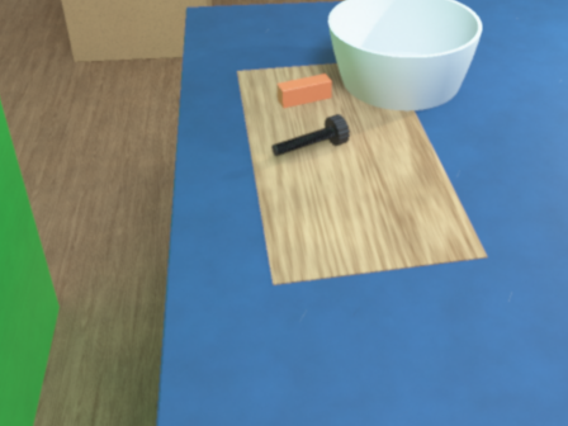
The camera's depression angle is 39 degrees.
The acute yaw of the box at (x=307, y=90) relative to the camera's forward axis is 71 degrees.
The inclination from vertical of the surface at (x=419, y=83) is 13 degrees.
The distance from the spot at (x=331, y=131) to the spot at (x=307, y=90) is 11 cm.
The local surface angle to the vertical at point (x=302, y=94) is 1 degree.
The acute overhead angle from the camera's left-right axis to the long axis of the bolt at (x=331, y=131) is 28 degrees.
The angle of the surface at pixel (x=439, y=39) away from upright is 15 degrees.
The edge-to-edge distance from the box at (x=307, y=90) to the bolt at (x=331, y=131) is 8 cm.
